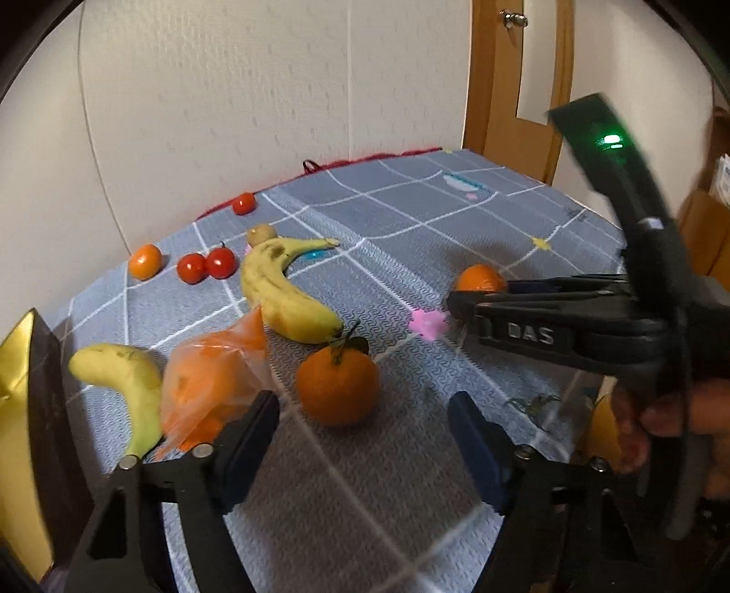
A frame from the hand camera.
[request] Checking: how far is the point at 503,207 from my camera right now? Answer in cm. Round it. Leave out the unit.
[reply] 34
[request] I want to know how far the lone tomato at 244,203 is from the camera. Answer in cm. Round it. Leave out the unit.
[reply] 31
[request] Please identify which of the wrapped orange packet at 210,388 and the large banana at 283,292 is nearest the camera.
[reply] wrapped orange packet
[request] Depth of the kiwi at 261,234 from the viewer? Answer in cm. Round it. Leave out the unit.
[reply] 24
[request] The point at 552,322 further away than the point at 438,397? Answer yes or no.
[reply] No.
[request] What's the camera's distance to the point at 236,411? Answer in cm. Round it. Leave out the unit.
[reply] 12
